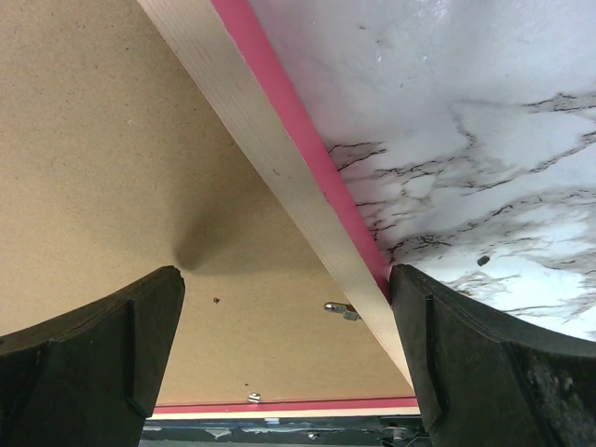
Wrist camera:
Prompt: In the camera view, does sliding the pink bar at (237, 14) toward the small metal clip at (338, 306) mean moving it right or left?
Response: Right.

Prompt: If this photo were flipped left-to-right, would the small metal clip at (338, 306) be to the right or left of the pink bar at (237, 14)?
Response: Left.

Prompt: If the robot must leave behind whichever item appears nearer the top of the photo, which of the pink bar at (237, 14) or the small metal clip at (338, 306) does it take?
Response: The small metal clip.

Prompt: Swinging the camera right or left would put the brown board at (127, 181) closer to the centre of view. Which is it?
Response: Left.

